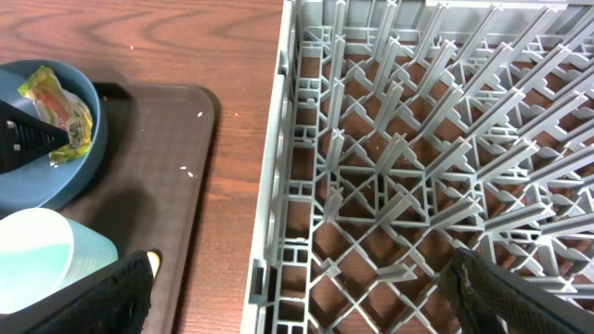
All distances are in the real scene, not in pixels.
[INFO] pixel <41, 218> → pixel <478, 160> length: 41.1 cm
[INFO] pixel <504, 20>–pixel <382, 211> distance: 29.4 cm
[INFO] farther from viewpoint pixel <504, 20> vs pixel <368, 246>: pixel <504, 20>
